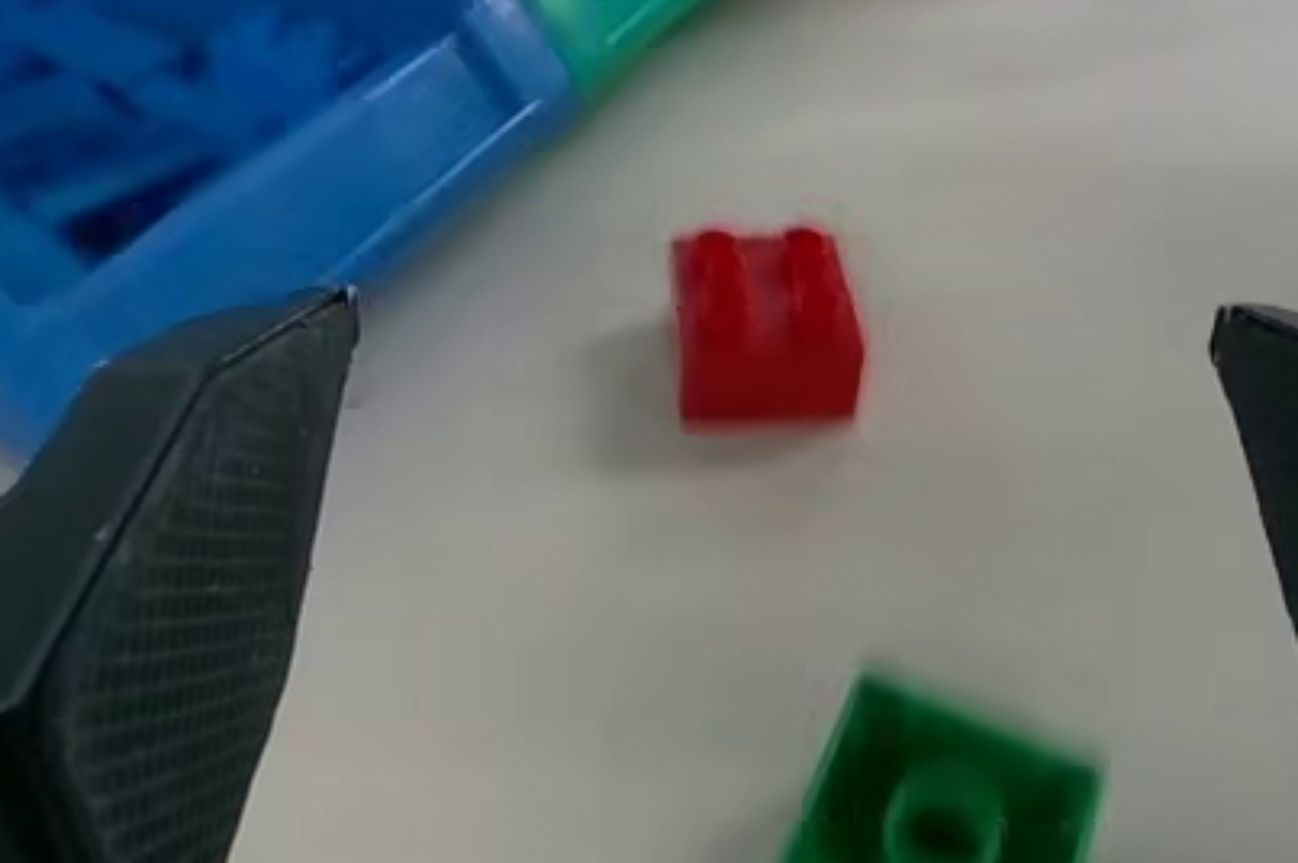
the small red studded plastic brick aperture needed - 30 millimetres.
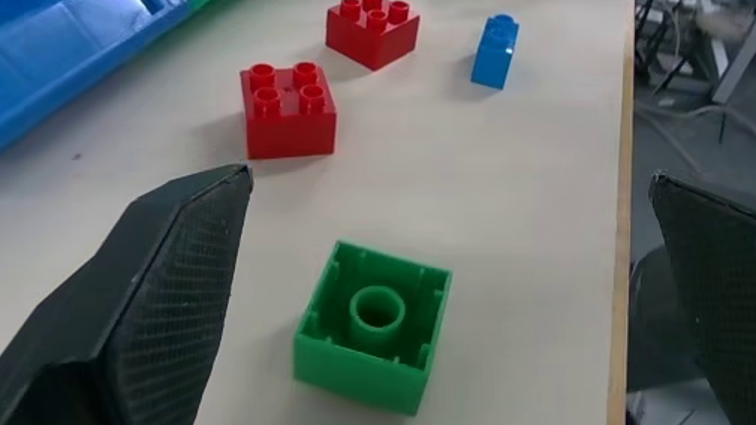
the red block at 289,104 aperture needed - 31 millimetres.
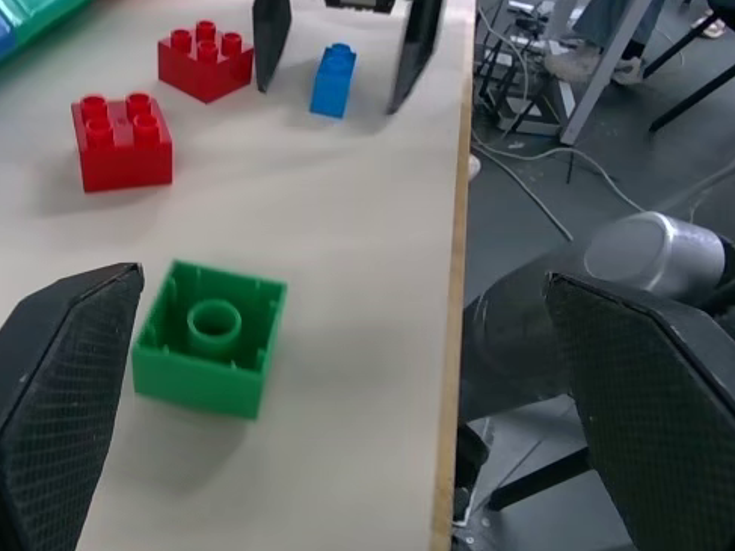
the green block at 206,338 aperture needed - 32 millimetres.
